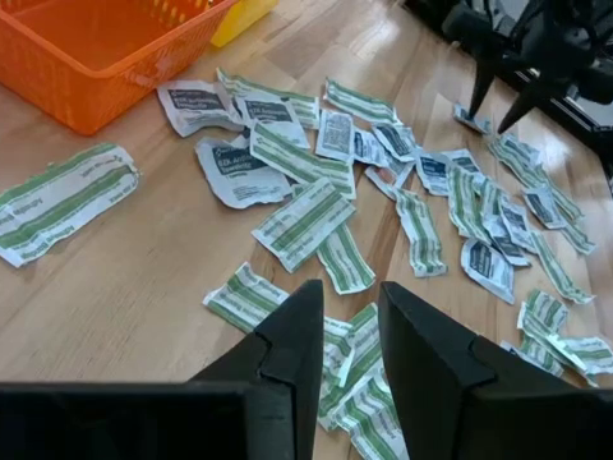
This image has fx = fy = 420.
[request] In the hand cam, gripper up or down to aim squarely at the orange basket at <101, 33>?
a: down
b: up
[reply] b
[request] Please say distance from gripper finger tip until the green-striped adhesive bandage packet at <19, 222>.
a: 17 centimetres
b: 31 centimetres
[reply] a
[request] Forward gap along the gripper's pointing direction between gripper tips and the orange basket?
a: 22 centimetres
b: 11 centimetres
c: 6 centimetres
[reply] a
[request] Which direction, left or right, aligns the end effector with the orange basket?
a: left
b: right
[reply] a
